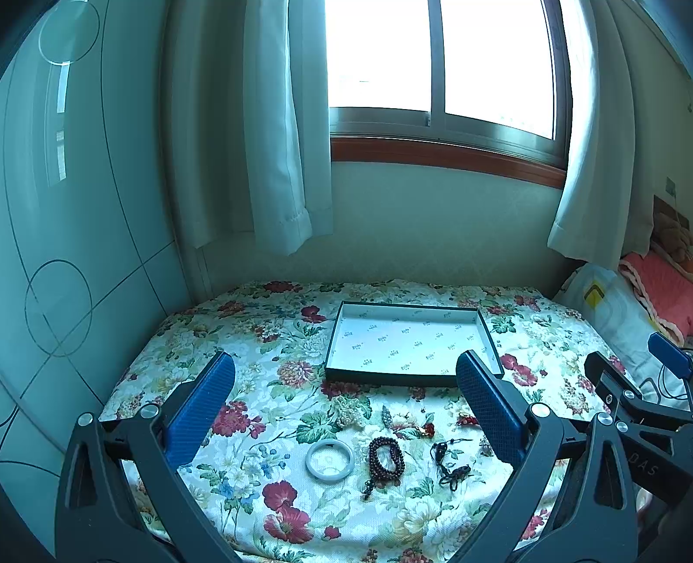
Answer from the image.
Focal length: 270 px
- the spot at (347, 441) depth (from camera): 35.8 cm
- the spot at (207, 111) depth (from camera): 51.9 cm
- the spot at (435, 465) depth (from camera): 31.0 cm
